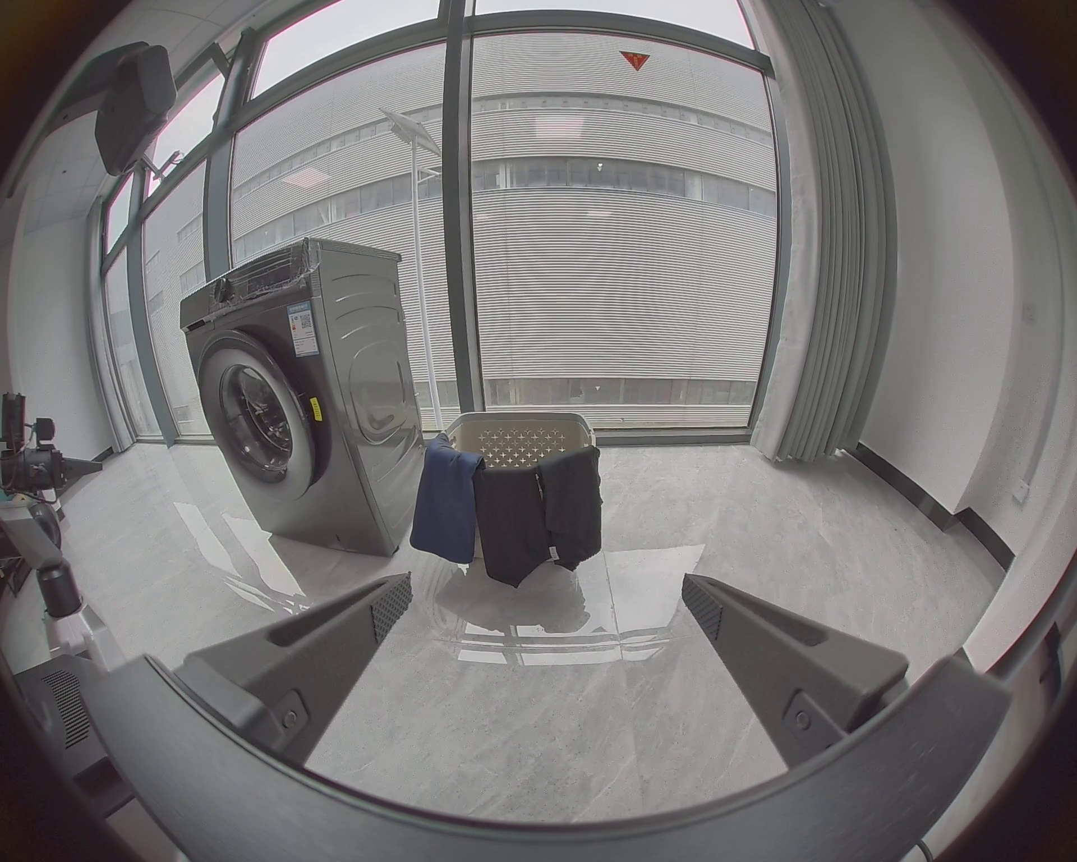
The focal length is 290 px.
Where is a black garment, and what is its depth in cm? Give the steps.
Position in the image: (566, 474)
Edge pixels: (545, 512), (601, 504)
Size in the image = sqrt((601 - 545)**2 + (512 - 504)**2) = 57 px
Actual size ~ 12.1 cm
Depth = focal length * actual size / size in the image = 290 * 12.1 / 57 = 61.6 cm
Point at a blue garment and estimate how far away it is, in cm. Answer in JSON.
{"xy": [443, 528], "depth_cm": 65.6}
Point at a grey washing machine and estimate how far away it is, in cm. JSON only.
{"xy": [297, 339], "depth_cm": 48.3}
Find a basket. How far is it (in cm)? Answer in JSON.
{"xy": [506, 438], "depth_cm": 87.1}
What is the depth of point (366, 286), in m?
0.62
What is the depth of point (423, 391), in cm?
135.0
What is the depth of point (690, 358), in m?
1.28
